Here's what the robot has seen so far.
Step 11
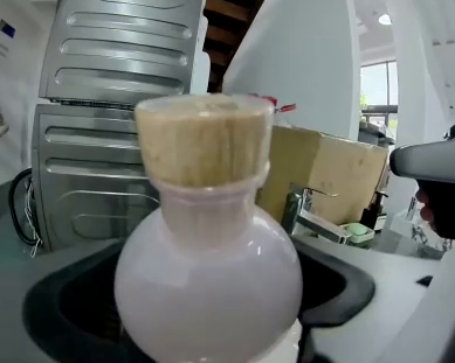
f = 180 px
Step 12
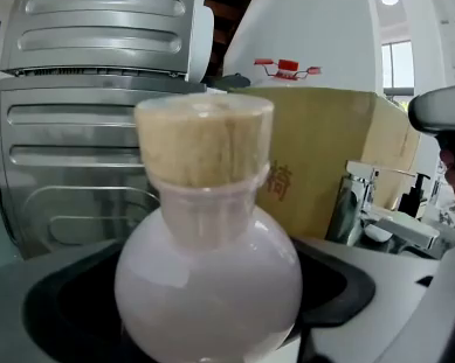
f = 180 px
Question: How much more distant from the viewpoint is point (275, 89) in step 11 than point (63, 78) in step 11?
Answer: 0.954 m

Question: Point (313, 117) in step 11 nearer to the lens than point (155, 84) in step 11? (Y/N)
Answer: N

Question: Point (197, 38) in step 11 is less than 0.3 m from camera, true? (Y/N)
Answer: N

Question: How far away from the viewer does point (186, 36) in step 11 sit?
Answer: 0.422 m

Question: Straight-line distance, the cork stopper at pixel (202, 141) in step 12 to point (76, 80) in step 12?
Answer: 0.409 m

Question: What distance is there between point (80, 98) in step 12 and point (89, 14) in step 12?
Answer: 0.194 m

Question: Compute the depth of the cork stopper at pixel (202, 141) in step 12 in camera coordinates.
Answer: 0.054 m

